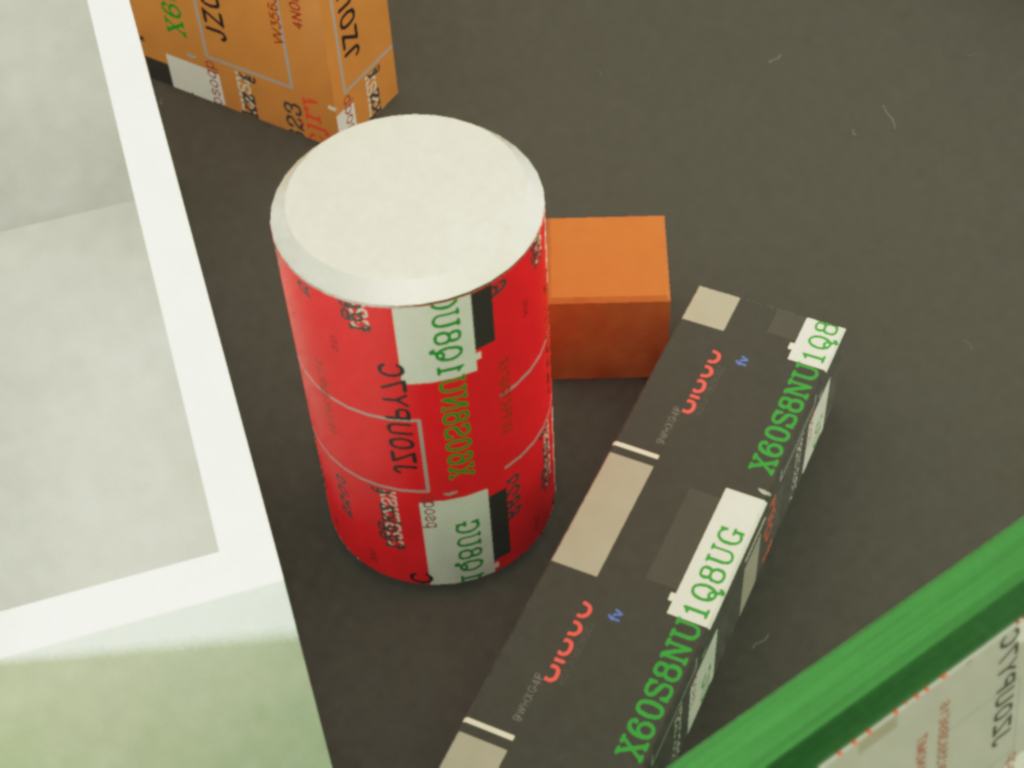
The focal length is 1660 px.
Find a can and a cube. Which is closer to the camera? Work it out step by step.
Can: at (423, 342), depth ~ 38.8 cm
Cube: at (607, 296), depth ~ 49.0 cm
Compare the depths: 38.8 < 49.0
Answer: can
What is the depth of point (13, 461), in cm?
50.1
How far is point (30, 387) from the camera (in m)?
0.520
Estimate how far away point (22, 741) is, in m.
0.277
